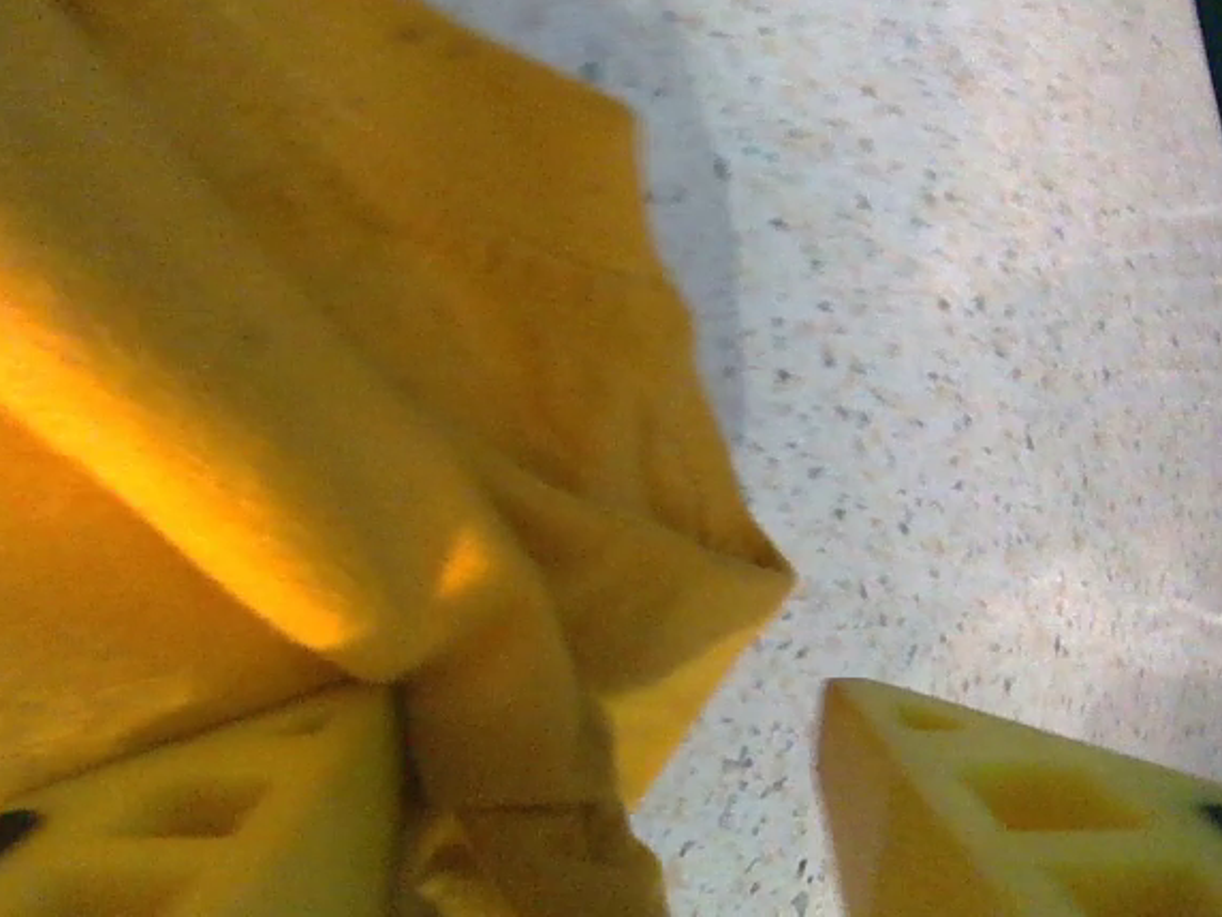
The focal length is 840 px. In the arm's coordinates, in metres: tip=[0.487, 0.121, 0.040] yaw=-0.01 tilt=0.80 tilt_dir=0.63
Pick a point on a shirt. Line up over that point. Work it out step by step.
Shirt: at (295, 383)
Going straight down, the gripper lands at: (600, 718)
Error right in the image ≈ -0.031 m
Error up in the image ≈ 0.039 m
Image right, in the arm's axes = (cos(yaw), sin(yaw)) = (cos(-0.01), sin(-0.01)) = (1.000, -0.010)
Image up, in the arm's axes = (-sin(yaw), cos(yaw)) = (0.010, 1.000)
Move = error right · image right + error up · image up = -0.031 · (1.000, -0.010) + 0.039 · (0.010, 1.000) = (-0.031, 0.039) m
Target = tip + move = (0.487, 0.121) + (-0.031, 0.039) = (0.456, 0.160) m
Distance to move = √((-0.031)² + 0.039²) = 0.050 m
Lined up to begin with (within 0.02 m)? 0.050 ≥ 0.02, so no
